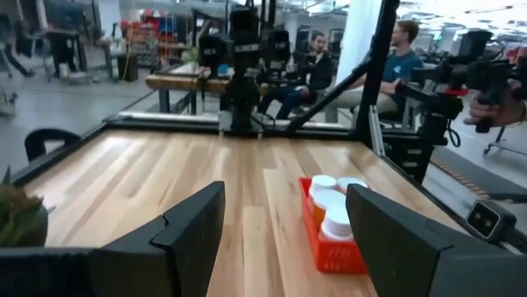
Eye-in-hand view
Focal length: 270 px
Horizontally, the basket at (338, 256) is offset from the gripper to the right.
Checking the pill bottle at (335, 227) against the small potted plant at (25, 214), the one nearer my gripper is the pill bottle.
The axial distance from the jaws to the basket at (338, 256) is 6.1 inches.
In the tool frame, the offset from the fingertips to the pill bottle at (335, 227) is 2.8 inches to the right, 5.3 inches down and 6.5 inches forward.
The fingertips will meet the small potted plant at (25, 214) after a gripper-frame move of 9.6 inches to the left, 3.5 inches down and 4.8 inches forward.
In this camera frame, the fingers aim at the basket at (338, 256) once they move down.
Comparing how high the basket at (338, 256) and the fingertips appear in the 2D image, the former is lower.
